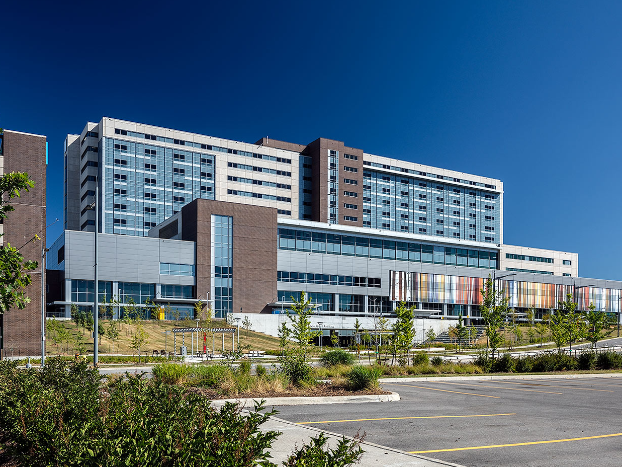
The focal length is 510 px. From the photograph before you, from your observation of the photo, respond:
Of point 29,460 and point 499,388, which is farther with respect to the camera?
point 499,388

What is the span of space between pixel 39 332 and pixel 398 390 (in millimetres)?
33677

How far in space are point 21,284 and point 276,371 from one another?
14377 millimetres

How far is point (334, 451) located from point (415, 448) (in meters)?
5.34

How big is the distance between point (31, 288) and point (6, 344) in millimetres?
4767

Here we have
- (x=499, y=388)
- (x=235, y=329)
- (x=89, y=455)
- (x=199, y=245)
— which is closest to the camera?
(x=89, y=455)

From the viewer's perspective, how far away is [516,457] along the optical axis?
29.5 ft

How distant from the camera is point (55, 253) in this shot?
7469cm

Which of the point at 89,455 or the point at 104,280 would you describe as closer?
the point at 89,455

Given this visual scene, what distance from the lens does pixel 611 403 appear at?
17.0m

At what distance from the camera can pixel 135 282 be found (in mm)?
69766

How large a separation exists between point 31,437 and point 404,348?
23.9 meters

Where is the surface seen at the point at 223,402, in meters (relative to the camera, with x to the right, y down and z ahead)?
(-2.46, 4.73, 14.10)

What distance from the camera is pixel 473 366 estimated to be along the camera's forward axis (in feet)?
98.4

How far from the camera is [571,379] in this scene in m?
26.6

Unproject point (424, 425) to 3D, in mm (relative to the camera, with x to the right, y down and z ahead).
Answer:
(2645, 4508, 12083)

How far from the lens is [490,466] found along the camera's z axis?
8251mm

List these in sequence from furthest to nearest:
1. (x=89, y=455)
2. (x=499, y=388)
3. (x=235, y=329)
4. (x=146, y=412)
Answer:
(x=235, y=329), (x=499, y=388), (x=146, y=412), (x=89, y=455)

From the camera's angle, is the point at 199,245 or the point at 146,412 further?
the point at 199,245

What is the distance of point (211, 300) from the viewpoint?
73573 mm

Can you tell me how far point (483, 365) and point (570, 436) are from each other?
19760 millimetres

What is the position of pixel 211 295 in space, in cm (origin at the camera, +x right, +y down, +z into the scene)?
(-1463, 909, 7415)

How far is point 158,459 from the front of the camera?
15.9ft
